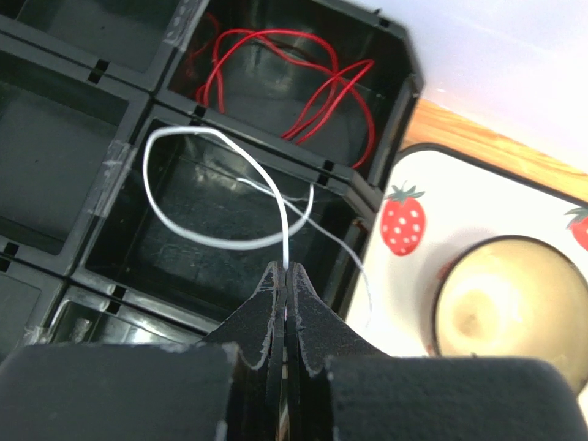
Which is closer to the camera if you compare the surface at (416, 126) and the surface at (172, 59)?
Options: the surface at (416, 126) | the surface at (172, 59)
the surface at (172, 59)
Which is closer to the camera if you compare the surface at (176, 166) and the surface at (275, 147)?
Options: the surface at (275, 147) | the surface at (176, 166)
the surface at (275, 147)
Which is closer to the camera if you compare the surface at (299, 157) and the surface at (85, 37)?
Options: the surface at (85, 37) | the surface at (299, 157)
the surface at (299, 157)
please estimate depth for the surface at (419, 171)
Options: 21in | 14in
14in
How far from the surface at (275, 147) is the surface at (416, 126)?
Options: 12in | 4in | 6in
6in
